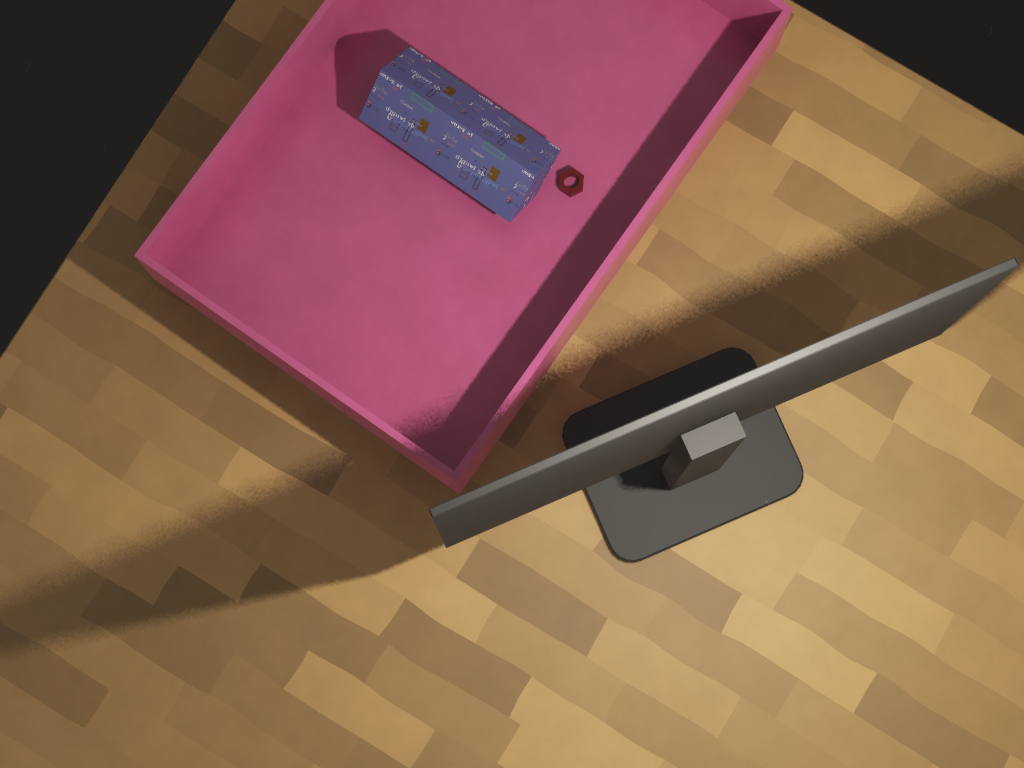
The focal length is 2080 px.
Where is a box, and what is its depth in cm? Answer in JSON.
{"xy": [458, 133], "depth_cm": 215.7}
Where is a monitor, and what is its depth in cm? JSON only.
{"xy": [699, 436], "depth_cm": 191.5}
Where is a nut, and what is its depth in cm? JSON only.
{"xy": [571, 174], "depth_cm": 222.9}
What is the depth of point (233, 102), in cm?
225.5
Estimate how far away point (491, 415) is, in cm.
219.8
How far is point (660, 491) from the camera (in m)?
2.178
